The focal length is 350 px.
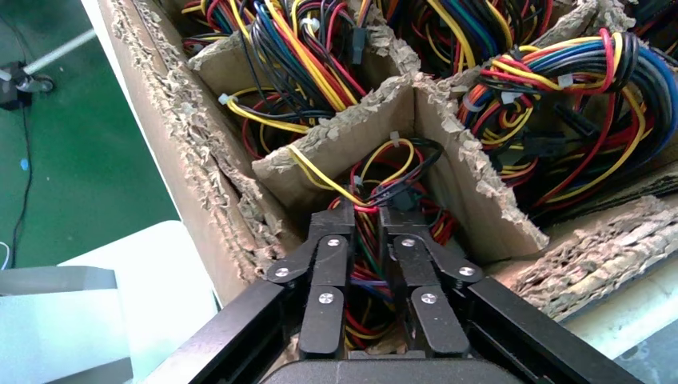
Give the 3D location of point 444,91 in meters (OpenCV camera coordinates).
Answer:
(0.047, -0.048, 0.159)

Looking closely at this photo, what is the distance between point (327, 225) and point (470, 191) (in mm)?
75

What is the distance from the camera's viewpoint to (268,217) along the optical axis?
0.153 m

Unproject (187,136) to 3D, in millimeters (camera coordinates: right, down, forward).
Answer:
(-65, -25, 147)

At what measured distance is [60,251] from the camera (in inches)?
50.70

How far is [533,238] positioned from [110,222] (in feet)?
4.870

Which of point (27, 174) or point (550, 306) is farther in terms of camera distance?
point (27, 174)

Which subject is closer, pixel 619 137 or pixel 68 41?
pixel 619 137

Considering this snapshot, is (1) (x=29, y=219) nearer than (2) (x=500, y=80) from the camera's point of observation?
No

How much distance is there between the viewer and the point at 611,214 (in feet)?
0.458

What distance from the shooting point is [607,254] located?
119 millimetres

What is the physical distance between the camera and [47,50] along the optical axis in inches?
58.73

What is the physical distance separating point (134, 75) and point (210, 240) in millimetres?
94

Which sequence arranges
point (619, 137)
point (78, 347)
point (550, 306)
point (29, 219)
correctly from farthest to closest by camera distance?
point (29, 219)
point (78, 347)
point (619, 137)
point (550, 306)

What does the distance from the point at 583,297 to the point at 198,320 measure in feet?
2.746

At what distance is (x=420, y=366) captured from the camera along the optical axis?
62mm

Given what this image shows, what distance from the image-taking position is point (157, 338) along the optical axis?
2.688ft

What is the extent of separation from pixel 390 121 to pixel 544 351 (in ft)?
0.385

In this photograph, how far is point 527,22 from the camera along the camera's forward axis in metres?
0.173

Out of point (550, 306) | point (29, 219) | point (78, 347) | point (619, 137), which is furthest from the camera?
point (29, 219)

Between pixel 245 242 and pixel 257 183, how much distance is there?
33mm

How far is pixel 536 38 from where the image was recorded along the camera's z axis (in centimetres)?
17.3

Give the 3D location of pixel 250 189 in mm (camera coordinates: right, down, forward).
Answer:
(-39, -3, 150)
